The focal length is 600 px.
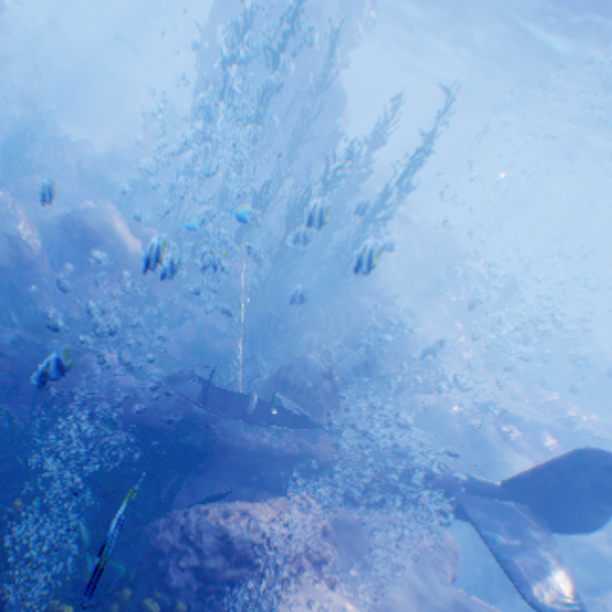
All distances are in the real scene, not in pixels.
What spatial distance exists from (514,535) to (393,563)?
1897 millimetres

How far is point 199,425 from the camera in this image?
924 centimetres

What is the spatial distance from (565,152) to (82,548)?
2144 inches

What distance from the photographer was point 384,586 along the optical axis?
8951mm

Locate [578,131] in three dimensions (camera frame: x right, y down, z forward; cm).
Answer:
(1704, -1047, 4346)

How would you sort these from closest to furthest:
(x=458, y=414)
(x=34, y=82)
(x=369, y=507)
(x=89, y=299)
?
(x=369, y=507)
(x=89, y=299)
(x=458, y=414)
(x=34, y=82)

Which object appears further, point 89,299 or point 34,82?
point 34,82

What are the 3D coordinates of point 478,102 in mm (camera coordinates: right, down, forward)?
(13143, -15166, 53075)

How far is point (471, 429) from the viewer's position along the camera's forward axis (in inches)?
748

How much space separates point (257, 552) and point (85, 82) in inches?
1599

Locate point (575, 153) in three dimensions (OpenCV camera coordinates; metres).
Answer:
(20.46, -11.02, 52.53)

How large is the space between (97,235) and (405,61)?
43.5m

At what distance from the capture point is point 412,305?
31.3m

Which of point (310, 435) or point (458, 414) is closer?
point (310, 435)

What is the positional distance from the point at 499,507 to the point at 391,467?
75.0 inches

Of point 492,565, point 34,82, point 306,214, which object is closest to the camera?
point 306,214

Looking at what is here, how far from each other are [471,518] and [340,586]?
7.77ft

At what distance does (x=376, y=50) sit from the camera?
178 ft

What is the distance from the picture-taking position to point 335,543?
8903 millimetres

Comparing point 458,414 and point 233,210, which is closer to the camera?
point 233,210

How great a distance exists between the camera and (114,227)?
14.6 metres

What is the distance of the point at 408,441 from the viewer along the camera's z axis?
17915mm

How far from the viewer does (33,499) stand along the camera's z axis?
6.93 metres
